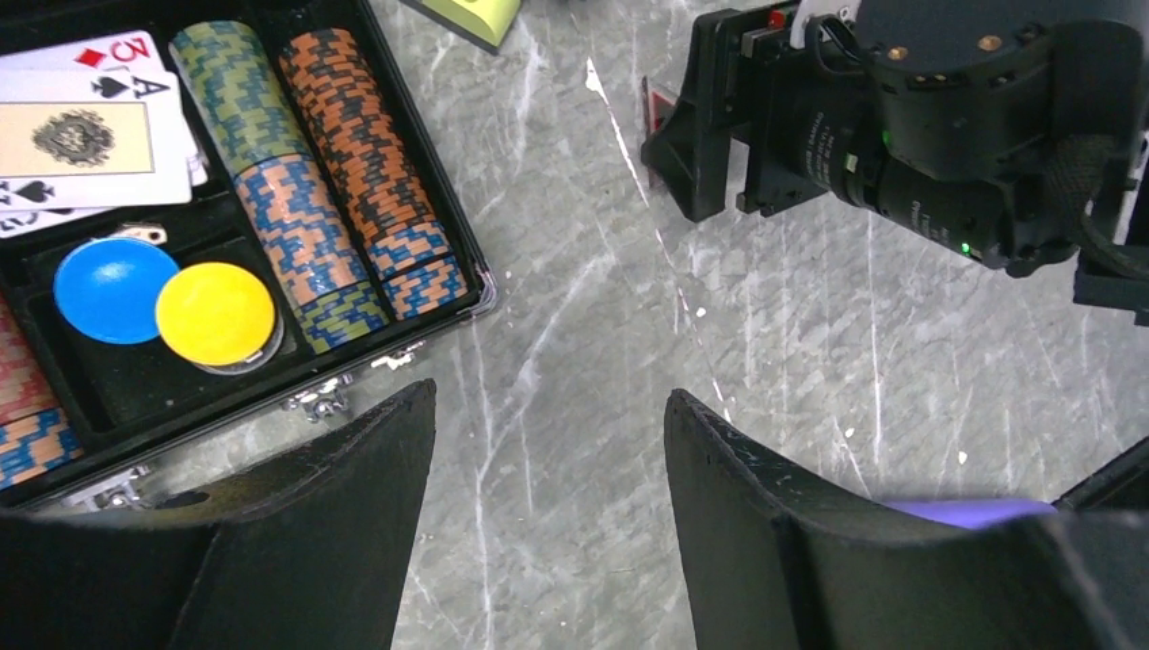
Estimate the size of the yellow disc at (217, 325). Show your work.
Real span ≈ 5.0 cm
Endpoints: (208, 263), (223, 366)
Span in the image = √((223 - 208)² + (366 - 263)²) = 104 px
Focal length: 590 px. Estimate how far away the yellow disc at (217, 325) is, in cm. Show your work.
Distance = focal length · real span / span in the image = 590 · 5.0 / 104 = 28.4 cm
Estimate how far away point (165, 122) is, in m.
0.27
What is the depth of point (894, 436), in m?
0.42
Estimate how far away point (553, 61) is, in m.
0.36
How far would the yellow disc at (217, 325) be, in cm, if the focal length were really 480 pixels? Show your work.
Distance = focal length · real span / span in the image = 480 · 5.0 / 104 = 23.1 cm
